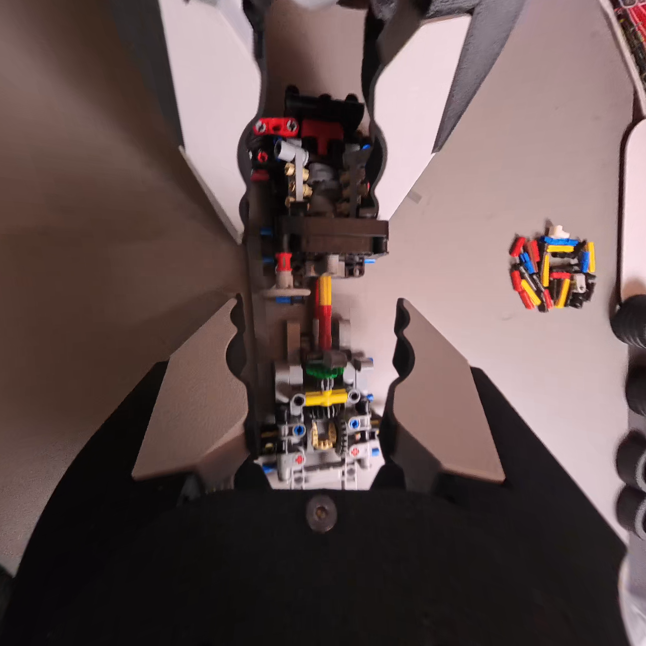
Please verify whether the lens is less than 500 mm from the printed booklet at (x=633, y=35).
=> yes
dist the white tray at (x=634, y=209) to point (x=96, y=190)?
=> roughly 389 mm
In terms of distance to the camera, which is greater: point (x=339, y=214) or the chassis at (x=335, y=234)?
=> point (x=339, y=214)
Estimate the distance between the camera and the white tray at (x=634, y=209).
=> roughly 224 mm
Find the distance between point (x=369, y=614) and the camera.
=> roughly 39 mm
